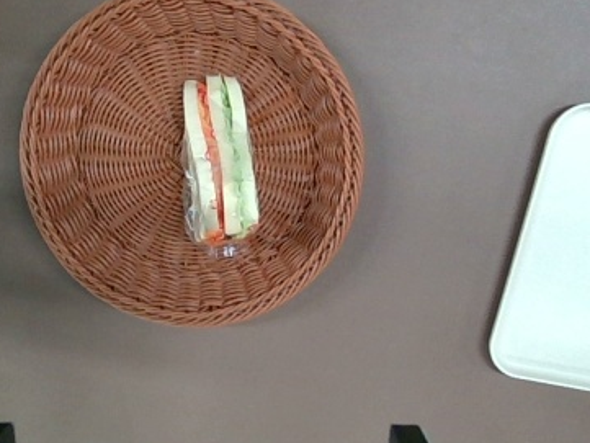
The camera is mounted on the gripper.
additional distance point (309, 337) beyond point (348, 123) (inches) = 3.7
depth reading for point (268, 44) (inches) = 21.4
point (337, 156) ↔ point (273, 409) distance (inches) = 10.5
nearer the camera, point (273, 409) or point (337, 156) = point (337, 156)
